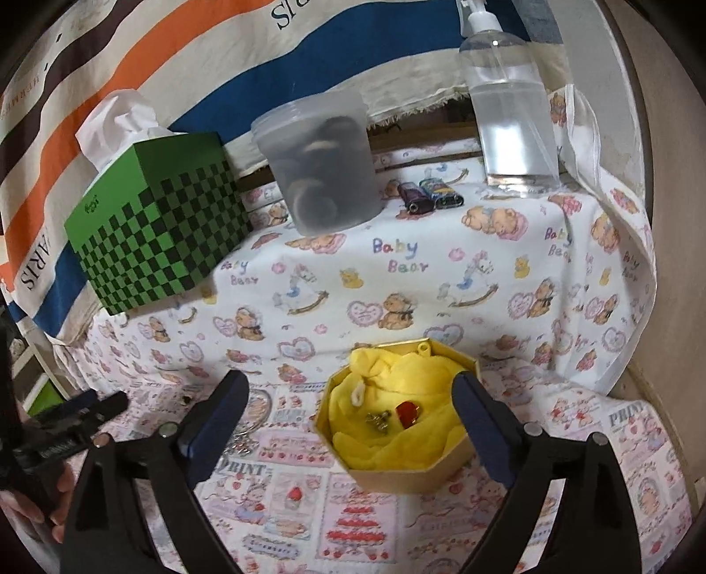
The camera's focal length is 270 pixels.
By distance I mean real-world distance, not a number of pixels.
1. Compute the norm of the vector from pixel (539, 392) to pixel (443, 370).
about 10 centimetres
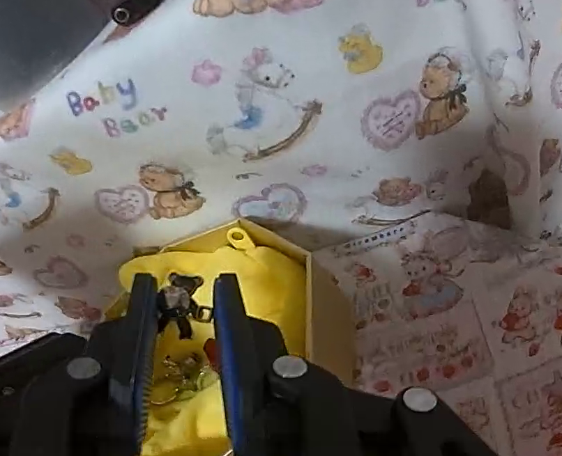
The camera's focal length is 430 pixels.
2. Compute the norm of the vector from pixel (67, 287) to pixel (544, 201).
about 29 centimetres
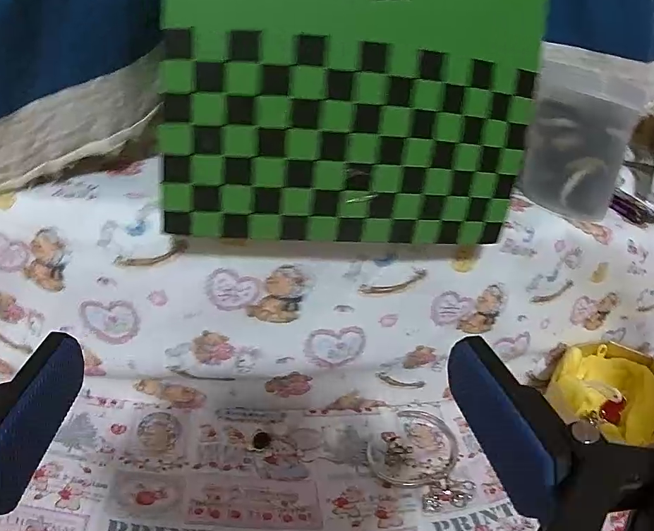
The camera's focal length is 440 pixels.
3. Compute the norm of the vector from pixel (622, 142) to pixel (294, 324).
about 27 centimetres
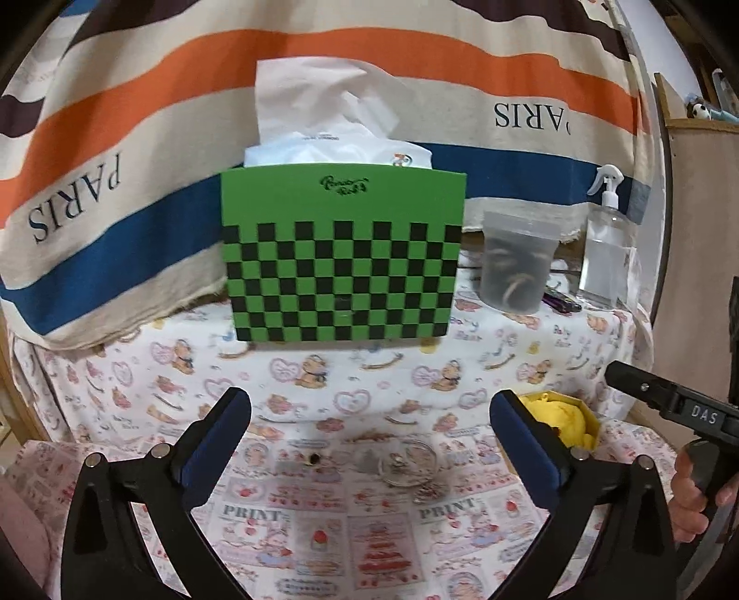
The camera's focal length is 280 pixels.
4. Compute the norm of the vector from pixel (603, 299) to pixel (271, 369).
about 46 centimetres
